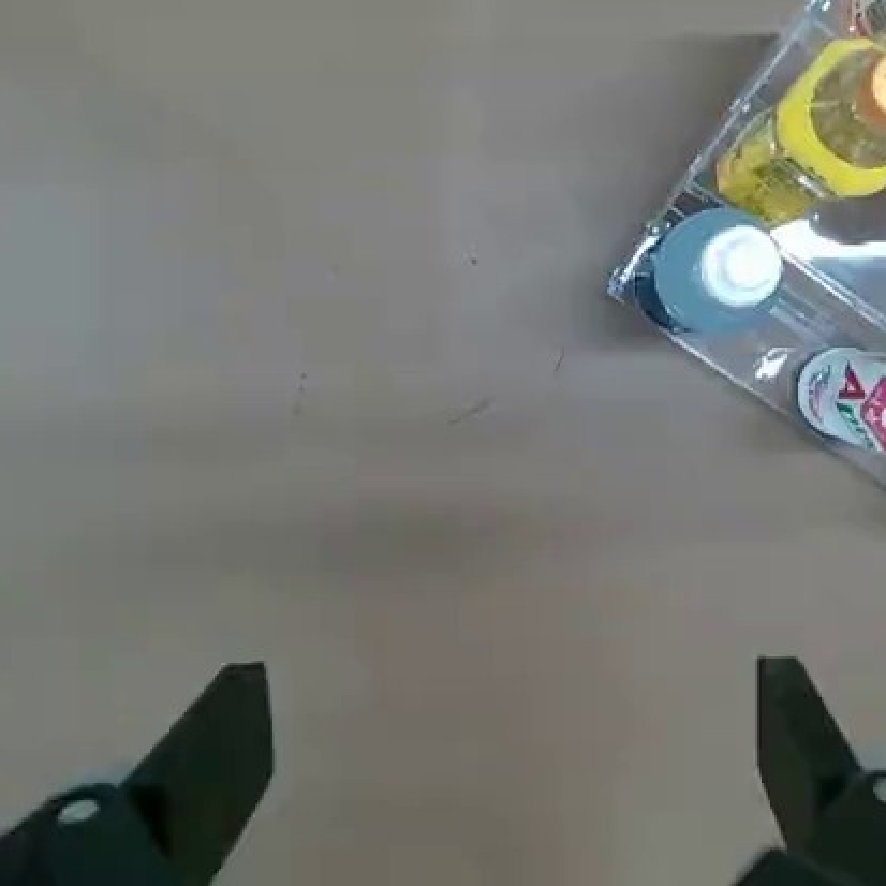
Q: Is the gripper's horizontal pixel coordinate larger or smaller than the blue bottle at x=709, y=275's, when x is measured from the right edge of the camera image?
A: larger
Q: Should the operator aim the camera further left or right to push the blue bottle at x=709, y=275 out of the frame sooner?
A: left
